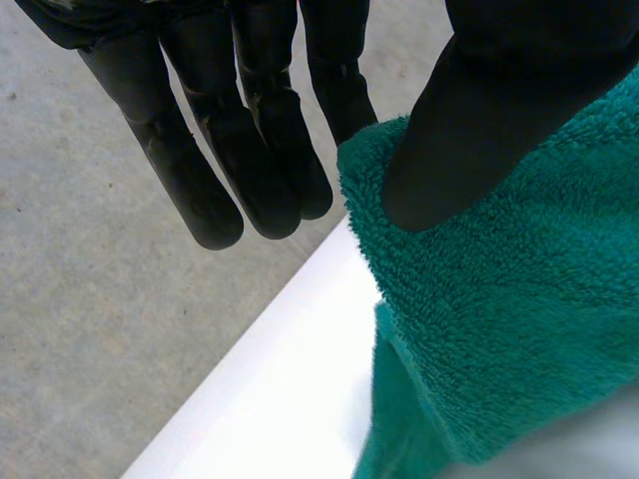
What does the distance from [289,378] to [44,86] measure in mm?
542

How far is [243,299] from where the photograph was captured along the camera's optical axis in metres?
0.675

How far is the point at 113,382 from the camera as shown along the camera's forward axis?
599 mm

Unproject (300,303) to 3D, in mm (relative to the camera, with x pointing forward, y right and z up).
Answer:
(596, -31, -93)

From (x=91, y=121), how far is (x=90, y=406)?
43.2cm

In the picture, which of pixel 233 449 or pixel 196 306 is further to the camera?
pixel 196 306

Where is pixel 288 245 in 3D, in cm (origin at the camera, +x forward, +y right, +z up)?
(70.6, -5.8, -0.6)

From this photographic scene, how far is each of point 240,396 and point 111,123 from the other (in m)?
0.450

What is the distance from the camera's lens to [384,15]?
78.2 cm

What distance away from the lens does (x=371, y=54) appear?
77.1cm

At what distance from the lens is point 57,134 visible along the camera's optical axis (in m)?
0.570

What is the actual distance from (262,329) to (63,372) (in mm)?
296

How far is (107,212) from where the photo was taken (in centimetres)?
59.5

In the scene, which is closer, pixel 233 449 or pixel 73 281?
pixel 233 449

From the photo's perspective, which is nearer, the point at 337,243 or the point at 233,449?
the point at 233,449

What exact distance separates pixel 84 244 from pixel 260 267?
27.2cm

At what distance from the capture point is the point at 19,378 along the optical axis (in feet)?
1.818

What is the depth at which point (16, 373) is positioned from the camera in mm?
553

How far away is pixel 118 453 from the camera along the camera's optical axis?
1.976 ft

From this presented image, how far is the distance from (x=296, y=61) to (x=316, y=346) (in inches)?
20.20

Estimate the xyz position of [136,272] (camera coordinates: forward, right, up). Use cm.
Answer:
(61.1, -28.8, -4.7)
